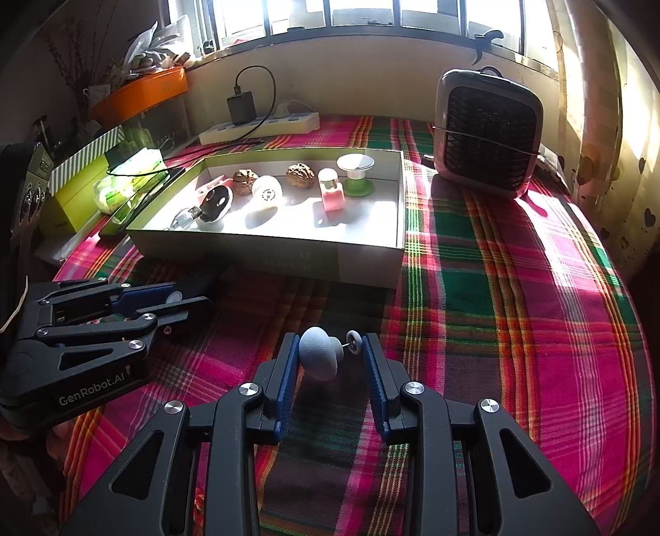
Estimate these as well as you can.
distance from the dark grey heater at column 486, row 132 to the point at column 516, row 215 is roughly 9.3 cm
distance from the point at column 434, row 469 to the thin pin at column 320, row 358 is roughly 6.8 cm
distance from the green-and-white cup at column 355, row 171 to the point at column 448, row 248 is roughly 10.3 cm
